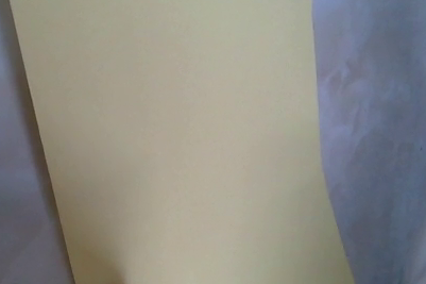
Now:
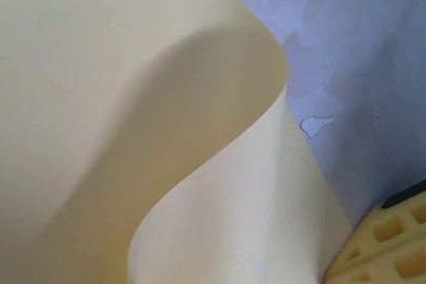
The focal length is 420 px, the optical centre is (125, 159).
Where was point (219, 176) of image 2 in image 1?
out of view
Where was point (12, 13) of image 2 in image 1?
[165, 147]
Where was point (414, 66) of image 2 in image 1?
[401, 217]
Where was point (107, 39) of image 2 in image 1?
[223, 178]
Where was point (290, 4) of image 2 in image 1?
[341, 159]
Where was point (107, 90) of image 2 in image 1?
[213, 224]
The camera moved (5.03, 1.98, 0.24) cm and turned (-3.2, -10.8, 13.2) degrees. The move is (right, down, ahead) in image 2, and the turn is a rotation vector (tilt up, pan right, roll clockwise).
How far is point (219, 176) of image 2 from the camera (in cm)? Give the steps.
Same point in image 1: out of view, so can't triangulate
Estimated depth: about 11.8 cm
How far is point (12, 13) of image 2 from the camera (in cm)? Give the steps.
Same point in image 1: (165, 147)
Lens distortion: small
Without the rotation = (165, 147) rotated by (3.2, 10.8, -13.2) degrees = (240, 104)
Disparity in x = 240 - 12 = 228 px
Pixels from centre = 240 - 125 = 115 px
Depth = (focal length * move right - pixels from centre * move ahead) / disparity = (420 * 5.03 - 115 * 0.24) / 228 = (2112.6 - 27.6) / 228 = 2085 / 228 = 9.1 cm
